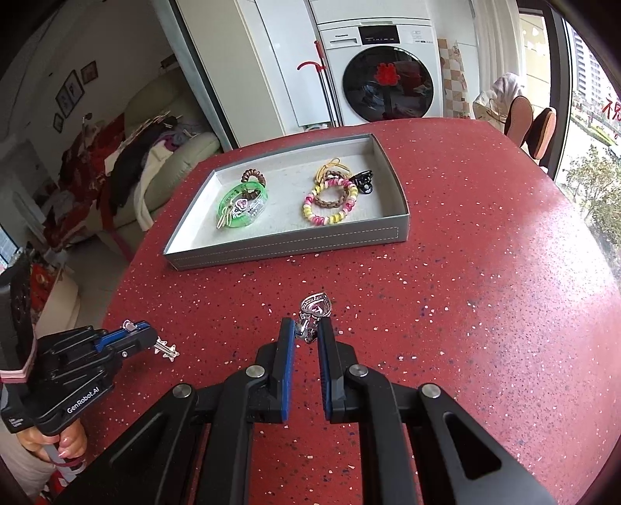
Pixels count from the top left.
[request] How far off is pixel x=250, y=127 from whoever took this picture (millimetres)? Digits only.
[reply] 1010
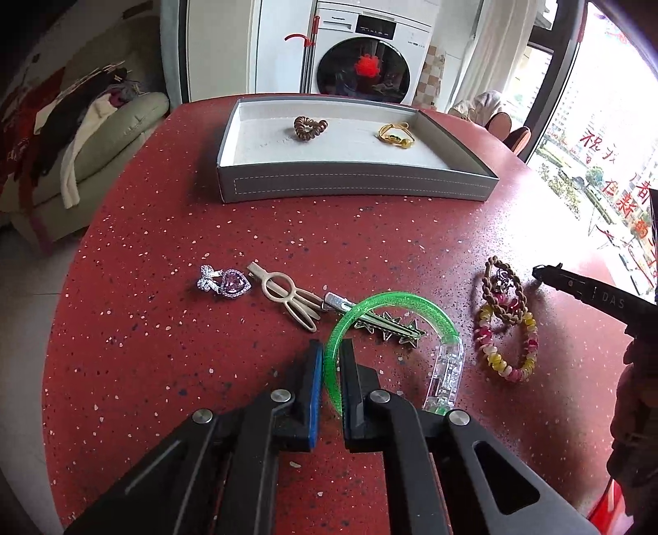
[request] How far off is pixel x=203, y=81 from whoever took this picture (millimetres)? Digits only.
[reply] 688
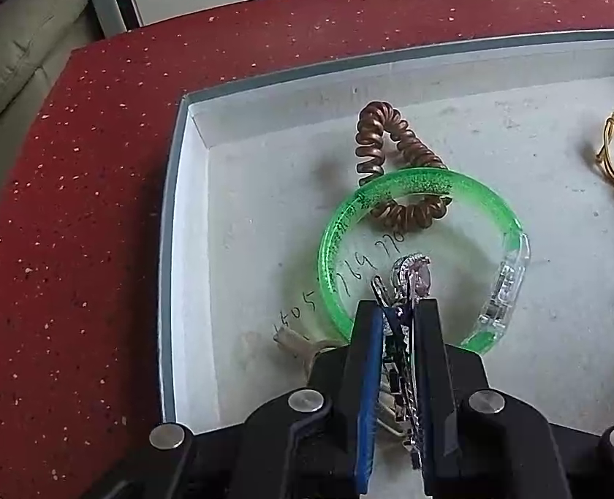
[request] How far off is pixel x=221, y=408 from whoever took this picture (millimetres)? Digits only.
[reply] 155
